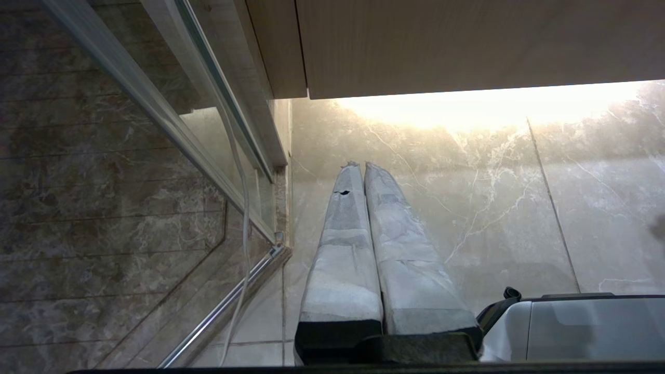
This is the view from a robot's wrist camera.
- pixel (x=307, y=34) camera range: 0.446 metres.
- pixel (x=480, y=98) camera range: 0.811 metres.
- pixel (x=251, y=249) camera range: 0.641 metres.
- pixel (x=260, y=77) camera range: 0.462 metres.
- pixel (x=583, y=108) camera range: 0.796 metres.
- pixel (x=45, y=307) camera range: 0.625 metres.
